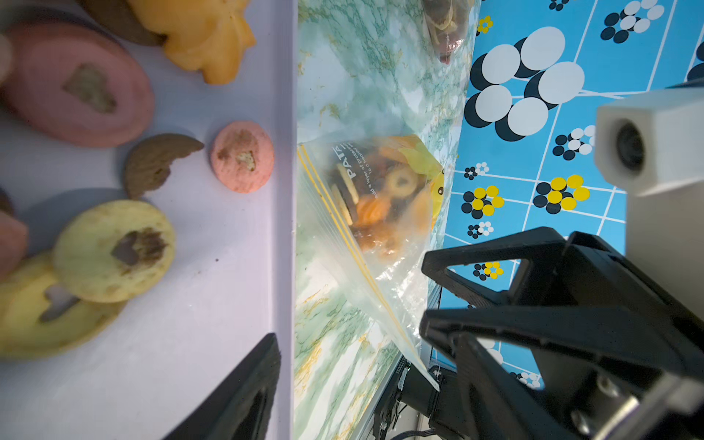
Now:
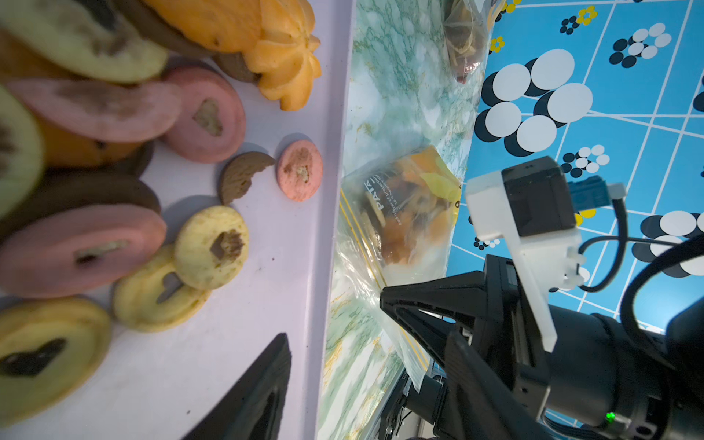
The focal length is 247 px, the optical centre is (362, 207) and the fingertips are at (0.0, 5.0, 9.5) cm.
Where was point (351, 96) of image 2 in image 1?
[308, 73]
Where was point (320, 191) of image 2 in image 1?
[273, 181]
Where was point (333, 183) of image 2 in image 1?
[287, 170]
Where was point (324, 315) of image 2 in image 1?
[289, 320]
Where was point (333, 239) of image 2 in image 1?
[293, 234]
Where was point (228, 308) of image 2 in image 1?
[157, 320]
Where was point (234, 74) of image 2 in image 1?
[123, 34]
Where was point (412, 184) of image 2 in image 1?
[390, 160]
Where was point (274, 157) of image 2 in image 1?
[203, 140]
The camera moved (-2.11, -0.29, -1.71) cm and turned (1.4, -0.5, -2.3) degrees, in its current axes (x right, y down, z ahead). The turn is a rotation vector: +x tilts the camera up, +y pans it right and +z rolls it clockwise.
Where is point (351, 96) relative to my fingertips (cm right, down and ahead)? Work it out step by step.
Same point in image 1: (308, 73)
Lens distortion: small
Without the rotation = (308, 73) rotated by (-1.4, 0.5, 2.3) degrees = (316, 79)
Parallax in x = 316 - 351 = -35 px
Pixels from centre = 316 - 362 = -46 px
Depth = (focal length · move right - pixels from centre · move ahead) / parallax = (247 · (-2.11) - (-46) · (-1.71)) / (-35) = (-521.17 - 78.66) / (-35) = -599.83 / (-35) = 17.1 cm
Right of the camera ≈ -0.8 cm
Down from the camera ≈ -7.2 cm
Offset = (right, down, depth) - fingertips = (-0.8, -7.2, 17.1) - (0.0, 5.0, 9.5) = (-0.8, -12.2, 7.6) cm
Between the fingers? no
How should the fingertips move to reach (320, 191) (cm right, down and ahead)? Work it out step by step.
Same point in image 1: (273, 181)
Lens distortion: small
Without the rotation = (273, 181) rotated by (-1.4, 0.5, 2.3) degrees = (277, 184)
Parallax in x = 277 - 320 = -43 px
Pixels from centre = 277 - 362 = -85 px
Depth = (focal length · move right - pixels from centre · move ahead) / parallax = (247 · (-2.11) - (-85) · (-1.71)) / (-43) = (-521.17 - 145.35) / (-43) = -666.52 / (-43) = 15.5 cm
Right of the camera = (x - centre x) · depth / focal length = (320 - 362) · 15.5 / 247 = -2.6 cm
Down from the camera = (y - centre y) · depth / focal length = (191 - 207) · 15.5 / 247 = -1.0 cm
Offset = (right, down, depth) - fingertips = (-2.6, -1.0, 15.5) - (0.0, 5.0, 9.5) = (-2.6, -6.0, 6.0) cm
Between the fingers? no
